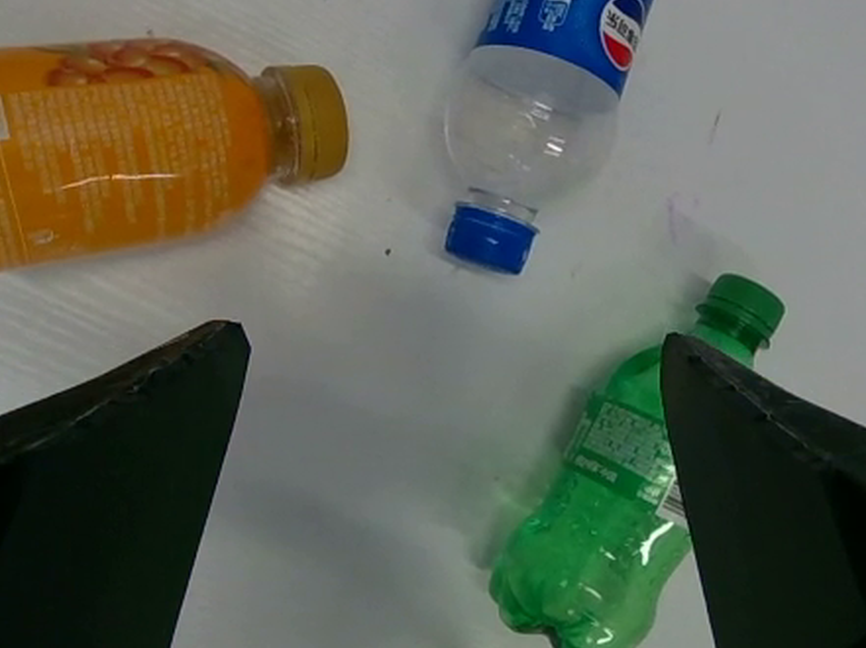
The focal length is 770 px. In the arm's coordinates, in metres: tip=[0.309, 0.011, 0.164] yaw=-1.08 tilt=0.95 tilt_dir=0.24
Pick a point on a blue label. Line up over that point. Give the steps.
Blue label: at (564, 50)
Going straight down, the gripper lands at: (335, 310)
Gap right in the image ≈ 0.066 m
Gap up in the image ≈ 0.089 m
Image right, in the arm's axes = (cos(yaw), sin(yaw)) = (cos(-1.08), sin(-1.08)) = (0.471, -0.882)
Image up, in the arm's axes = (-sin(yaw), cos(yaw)) = (0.882, 0.471)
Move = gap right × image right + gap up × image up = 0.066 × (0.471, -0.882) + 0.089 × (0.882, 0.471) = (0.110, -0.016) m
Goal = tip + move = (0.309, 0.011) + (0.110, -0.016) = (0.419, -0.005) m
Length of the move = √(0.110² + (-0.016)²) = 0.111 m
Already lined up (within 0.02 m)? 0.111 ≥ 0.02, so no
